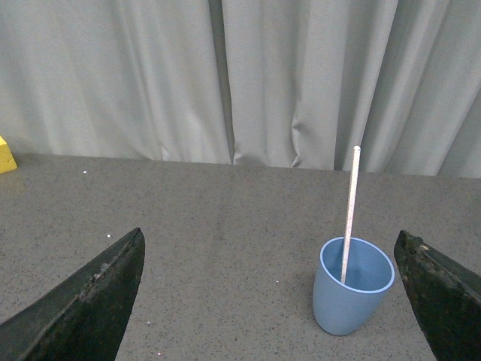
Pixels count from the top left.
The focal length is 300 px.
Q1. The cup @ <343, 307> — how wide is it in reality? Use metres. Round it.
A1. Approx. 0.07 m

Q2. Roughly how long would you say the cup @ <343, 307> is? Use metres. Round it.
A2. Approx. 0.12 m

Q3. What distance separates the cup @ <343, 307> from the camera? Use metres. Round it.
A3. Approx. 0.32 m

